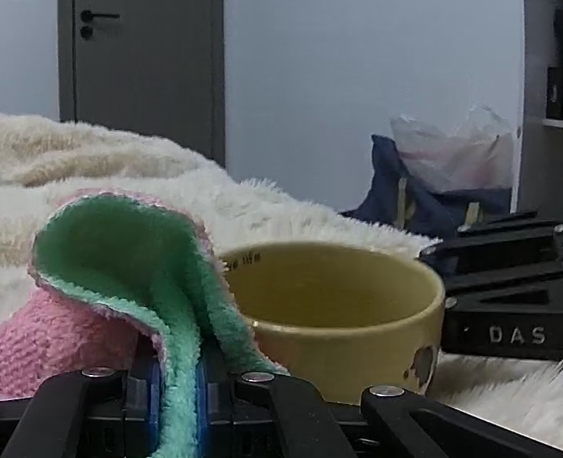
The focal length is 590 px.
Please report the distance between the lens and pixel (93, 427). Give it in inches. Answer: 3.5
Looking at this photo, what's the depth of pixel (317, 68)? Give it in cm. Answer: 214.0
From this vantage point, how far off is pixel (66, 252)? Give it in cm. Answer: 12.5
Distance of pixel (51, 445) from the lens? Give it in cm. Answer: 7.1
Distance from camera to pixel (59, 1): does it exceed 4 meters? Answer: No.
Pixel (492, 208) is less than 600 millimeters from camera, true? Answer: No.
